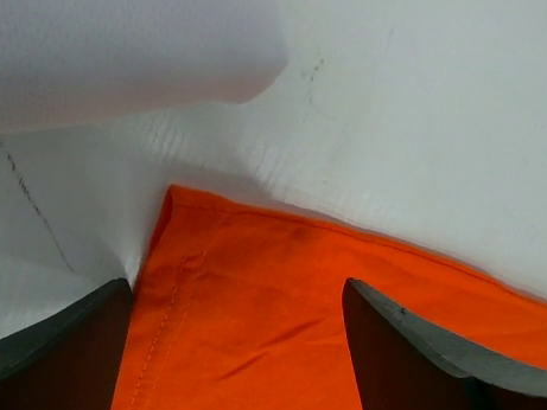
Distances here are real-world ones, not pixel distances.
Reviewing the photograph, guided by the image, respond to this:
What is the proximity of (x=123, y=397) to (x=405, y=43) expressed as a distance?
0.511ft

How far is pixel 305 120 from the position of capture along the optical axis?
0.153m

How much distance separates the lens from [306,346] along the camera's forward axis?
0.185m

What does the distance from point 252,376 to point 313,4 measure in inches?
5.28

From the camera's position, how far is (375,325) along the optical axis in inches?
4.59

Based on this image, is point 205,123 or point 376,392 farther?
point 205,123

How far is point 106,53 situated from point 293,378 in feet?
0.481

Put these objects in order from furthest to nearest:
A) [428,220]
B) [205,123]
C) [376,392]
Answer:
[428,220]
[205,123]
[376,392]

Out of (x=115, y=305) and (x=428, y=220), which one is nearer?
(x=115, y=305)

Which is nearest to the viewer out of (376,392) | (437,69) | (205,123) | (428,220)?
(376,392)

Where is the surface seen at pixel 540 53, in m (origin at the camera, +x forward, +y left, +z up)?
(0.180, -0.098, 0.055)

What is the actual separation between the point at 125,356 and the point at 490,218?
15.7 centimetres

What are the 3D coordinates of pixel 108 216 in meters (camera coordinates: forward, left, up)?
(0.138, 0.050, -0.003)

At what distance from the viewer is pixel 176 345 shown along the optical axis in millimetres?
161

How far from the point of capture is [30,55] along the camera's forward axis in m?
0.086

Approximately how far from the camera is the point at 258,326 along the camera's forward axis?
0.172 m

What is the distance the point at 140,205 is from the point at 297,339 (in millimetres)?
83

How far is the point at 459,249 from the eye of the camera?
202 millimetres

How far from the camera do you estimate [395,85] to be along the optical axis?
0.529ft

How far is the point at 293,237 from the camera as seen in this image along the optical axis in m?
0.165

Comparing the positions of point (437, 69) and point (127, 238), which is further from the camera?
point (437, 69)

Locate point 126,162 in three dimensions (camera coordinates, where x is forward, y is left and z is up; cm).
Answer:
(13.5, 4.3, 1.2)

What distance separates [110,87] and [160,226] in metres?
0.057
